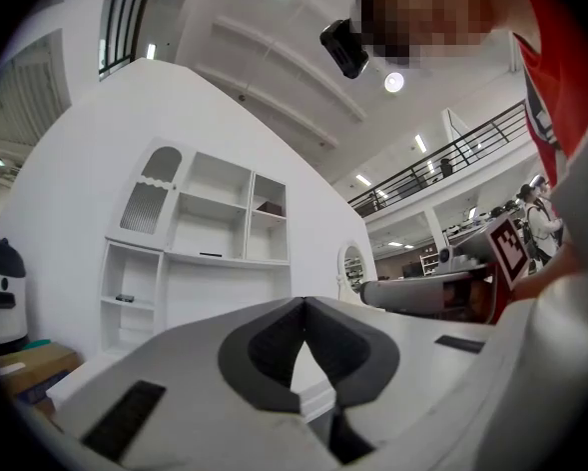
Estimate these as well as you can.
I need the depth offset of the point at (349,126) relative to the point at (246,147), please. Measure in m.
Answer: 2.35 metres.
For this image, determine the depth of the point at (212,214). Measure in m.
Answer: 0.89 metres.
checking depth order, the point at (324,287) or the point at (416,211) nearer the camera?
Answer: The point at (324,287).
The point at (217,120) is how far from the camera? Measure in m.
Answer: 1.17 metres.
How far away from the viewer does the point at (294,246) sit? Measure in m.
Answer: 1.31 metres.
